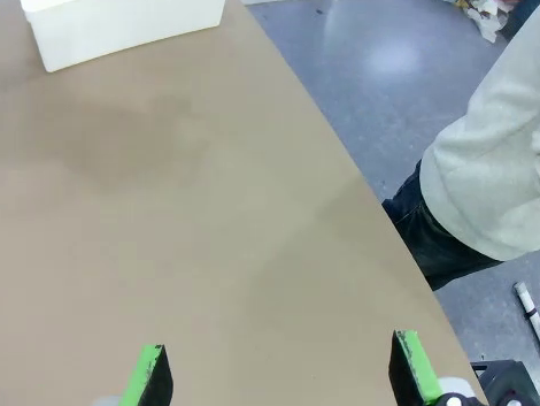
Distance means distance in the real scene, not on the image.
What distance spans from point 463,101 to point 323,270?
224.1 centimetres

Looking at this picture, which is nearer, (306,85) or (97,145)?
(97,145)

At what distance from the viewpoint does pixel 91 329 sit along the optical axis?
449mm

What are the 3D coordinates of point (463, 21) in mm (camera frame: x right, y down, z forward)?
(1555, -1447, 2860)

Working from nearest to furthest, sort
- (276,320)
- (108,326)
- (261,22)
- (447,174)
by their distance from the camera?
(108,326) < (276,320) < (447,174) < (261,22)

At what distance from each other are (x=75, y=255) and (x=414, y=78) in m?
2.296

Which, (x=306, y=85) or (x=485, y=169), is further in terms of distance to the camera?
(x=306, y=85)

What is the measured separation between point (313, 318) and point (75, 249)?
0.318 metres

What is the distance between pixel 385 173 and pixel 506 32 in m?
2.149

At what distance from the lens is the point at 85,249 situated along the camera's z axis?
0.493 meters

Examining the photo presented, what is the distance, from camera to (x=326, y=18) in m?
2.409

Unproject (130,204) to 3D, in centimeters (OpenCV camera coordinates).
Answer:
(-18.6, 0.1, 53.4)

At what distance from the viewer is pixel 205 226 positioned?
21.36 inches

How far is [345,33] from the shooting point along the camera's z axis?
2371mm

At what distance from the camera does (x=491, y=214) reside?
0.621 metres

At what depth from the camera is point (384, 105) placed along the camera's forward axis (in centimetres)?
214.4

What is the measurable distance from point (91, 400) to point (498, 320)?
1.705 metres

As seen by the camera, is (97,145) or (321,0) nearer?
(97,145)

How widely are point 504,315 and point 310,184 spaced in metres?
1.496

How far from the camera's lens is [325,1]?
2507 mm

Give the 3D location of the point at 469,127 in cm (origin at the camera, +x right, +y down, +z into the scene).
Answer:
(32.5, -12.4, 61.8)

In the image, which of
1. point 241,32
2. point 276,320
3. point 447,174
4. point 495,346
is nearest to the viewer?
point 276,320

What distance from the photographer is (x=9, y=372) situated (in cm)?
40.0
